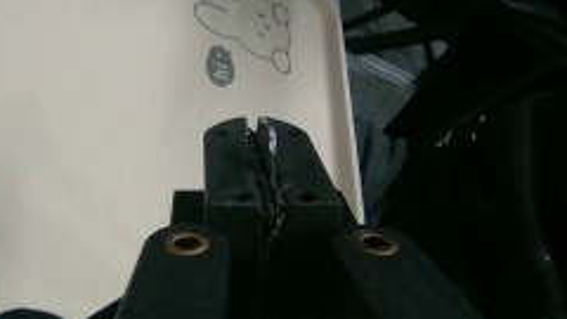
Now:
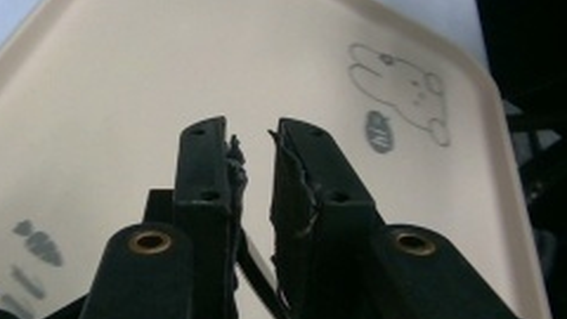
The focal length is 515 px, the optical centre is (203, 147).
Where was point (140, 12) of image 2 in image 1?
out of view
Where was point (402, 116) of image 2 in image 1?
[245, 49]
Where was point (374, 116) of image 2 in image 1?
[216, 51]
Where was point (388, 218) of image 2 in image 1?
hidden
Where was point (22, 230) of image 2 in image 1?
out of view
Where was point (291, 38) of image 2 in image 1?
out of view
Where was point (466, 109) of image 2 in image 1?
[310, 37]
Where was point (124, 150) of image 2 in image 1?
out of view
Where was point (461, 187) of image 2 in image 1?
[299, 110]
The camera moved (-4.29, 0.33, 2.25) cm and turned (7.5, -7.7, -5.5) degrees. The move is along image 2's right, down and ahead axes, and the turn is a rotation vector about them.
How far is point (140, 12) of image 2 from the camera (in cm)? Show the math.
Match in image 1: out of view, so can't triangulate
Estimated depth ≈ 26.2 cm
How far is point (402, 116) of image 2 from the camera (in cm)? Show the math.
Match in image 1: (245, 49)
Lens distortion: small
Corrected for the turn = (245, 49) rotated by (-7.5, 7.7, 5.5) degrees = (321, 124)
Disparity in x = 321 - 402 = -81 px
Pixels from centre = 321 - 203 = 118 px
Depth = (focal length · move right - pixels from centre · move ahead) / disparity = (515 · (-4.29) - 118 · 2.25) / (-81) = (-2209.35 - 265.5) / (-81) = -2474.85 / (-81) = 30.6 cm
